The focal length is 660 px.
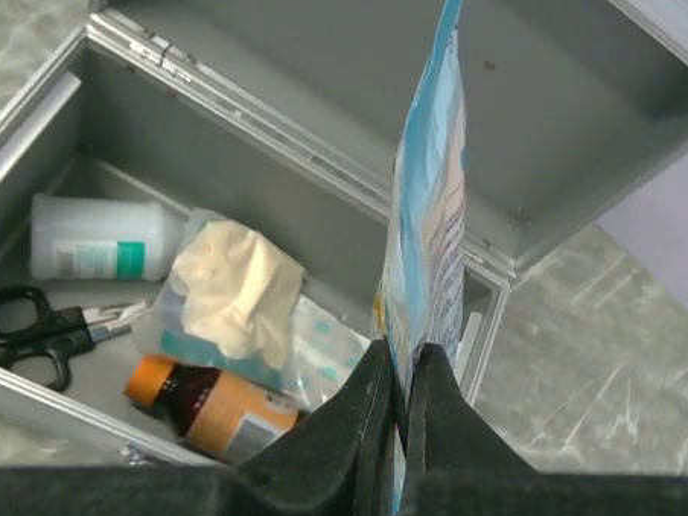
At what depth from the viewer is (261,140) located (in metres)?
0.34

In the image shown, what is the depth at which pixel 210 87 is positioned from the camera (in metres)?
0.34

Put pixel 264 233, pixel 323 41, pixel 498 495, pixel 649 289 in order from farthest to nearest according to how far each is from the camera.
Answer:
pixel 649 289 > pixel 264 233 > pixel 323 41 > pixel 498 495

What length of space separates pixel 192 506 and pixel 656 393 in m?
0.59

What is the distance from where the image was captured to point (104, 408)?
382 millimetres

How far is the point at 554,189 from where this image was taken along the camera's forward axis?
14.08 inches

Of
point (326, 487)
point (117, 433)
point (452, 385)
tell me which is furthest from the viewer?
point (117, 433)

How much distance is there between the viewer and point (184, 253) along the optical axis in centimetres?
37.5

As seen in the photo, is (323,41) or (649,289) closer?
(323,41)

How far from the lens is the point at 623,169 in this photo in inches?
12.15

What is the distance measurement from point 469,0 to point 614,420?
0.37 m

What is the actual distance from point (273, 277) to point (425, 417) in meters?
0.31

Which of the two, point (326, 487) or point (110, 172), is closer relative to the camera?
point (326, 487)

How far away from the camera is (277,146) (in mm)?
345

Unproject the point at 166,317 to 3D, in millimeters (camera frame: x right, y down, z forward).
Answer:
(-92, 32, 364)

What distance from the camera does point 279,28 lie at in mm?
338

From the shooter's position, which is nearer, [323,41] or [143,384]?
[323,41]

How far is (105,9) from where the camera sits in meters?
0.33

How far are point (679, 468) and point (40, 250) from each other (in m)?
0.50

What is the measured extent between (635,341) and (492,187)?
0.882 ft

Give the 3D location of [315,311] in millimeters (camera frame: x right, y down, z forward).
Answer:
(-17, 35, 439)

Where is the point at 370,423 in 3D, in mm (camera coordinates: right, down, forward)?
(4, 24, 96)

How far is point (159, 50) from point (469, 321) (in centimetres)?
21.1
